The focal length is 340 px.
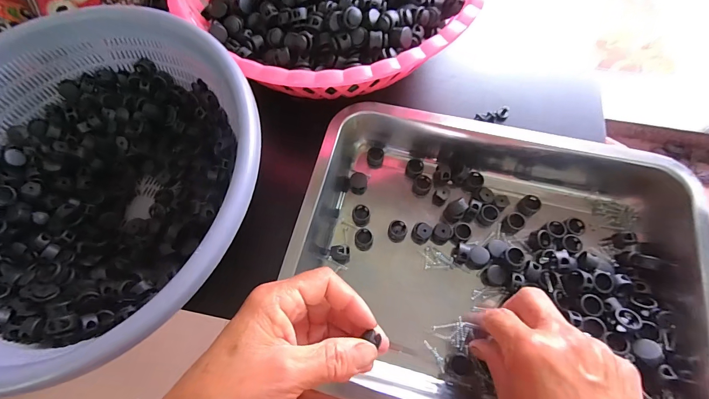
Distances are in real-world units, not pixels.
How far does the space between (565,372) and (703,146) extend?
1428 millimetres

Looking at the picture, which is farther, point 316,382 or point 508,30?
point 508,30

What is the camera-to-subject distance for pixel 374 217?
33.6cm

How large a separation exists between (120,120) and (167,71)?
0.07 m

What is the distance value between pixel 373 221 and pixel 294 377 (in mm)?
178

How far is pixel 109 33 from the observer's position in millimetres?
295

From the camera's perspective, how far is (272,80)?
273 mm

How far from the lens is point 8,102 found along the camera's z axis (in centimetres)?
29.3

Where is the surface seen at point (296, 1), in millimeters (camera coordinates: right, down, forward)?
(-57, -189, 323)

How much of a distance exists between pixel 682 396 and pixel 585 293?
8.4cm

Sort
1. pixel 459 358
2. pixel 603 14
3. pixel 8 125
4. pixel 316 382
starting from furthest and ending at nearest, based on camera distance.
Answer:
pixel 603 14, pixel 8 125, pixel 459 358, pixel 316 382

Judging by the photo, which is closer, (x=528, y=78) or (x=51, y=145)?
(x=51, y=145)

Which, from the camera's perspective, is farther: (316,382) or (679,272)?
(679,272)

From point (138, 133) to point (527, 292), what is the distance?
364 mm

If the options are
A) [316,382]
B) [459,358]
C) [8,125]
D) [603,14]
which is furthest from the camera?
[603,14]

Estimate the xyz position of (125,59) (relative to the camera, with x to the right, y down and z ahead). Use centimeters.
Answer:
(-21.6, -13.2, 31.2)

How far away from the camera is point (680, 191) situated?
29.0 centimetres

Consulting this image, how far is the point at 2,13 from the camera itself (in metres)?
0.38

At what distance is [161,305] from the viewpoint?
7.67 inches

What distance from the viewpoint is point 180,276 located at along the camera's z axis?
0.654 feet

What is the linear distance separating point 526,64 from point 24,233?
1577 millimetres

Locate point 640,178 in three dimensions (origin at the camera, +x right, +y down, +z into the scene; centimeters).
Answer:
(25.3, -1.9, 31.6)

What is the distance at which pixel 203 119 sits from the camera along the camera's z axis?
0.32m
